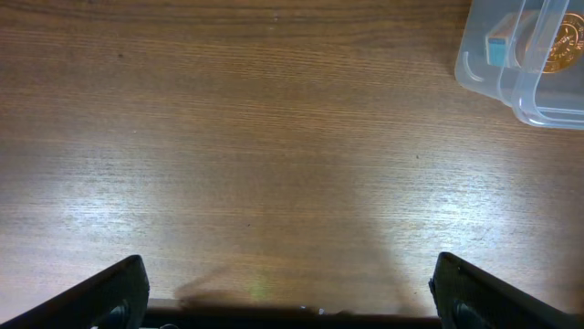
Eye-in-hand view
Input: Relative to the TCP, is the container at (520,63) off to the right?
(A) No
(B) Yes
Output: B
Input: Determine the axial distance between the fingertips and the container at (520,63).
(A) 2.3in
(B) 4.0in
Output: B
